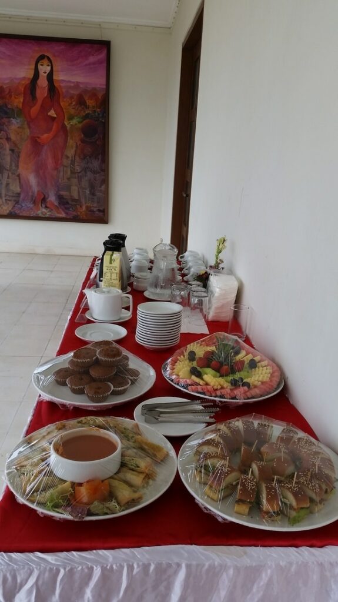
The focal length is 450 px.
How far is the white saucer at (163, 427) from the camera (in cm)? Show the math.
Endpoints: (143, 401), (200, 430)
Physical size ≈ 13.6 cm
Apparent size = √((200 - 143)² + (430 - 401)²) = 64 px
Distance = focal length · physical size / apparent size = 450 · 13.6 / 64 = 95.6 cm
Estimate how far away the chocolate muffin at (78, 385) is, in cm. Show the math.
Endpoints: (66, 381), (92, 381)
Physical size ≈ 6.1 cm
Apparent size = 92 - 66 = 26 px
Distance = focal length · physical size / apparent size = 450 · 6.1 / 26 = 105.6 cm
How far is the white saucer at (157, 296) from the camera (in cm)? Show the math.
Endpoints: (143, 295), (171, 295)
Physical size ≈ 11.7 cm
Apparent size = 171 - 143 = 28 px
Distance = focal length · physical size / apparent size = 450 · 11.7 / 28 = 188.0 cm
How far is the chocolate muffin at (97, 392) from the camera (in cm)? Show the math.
Endpoints: (84, 389), (112, 389)
Physical size ≈ 6.3 cm
Apparent size = 112 - 84 = 28 px
Distance = focal length · physical size / apparent size = 450 · 6.3 / 28 = 101.2 cm
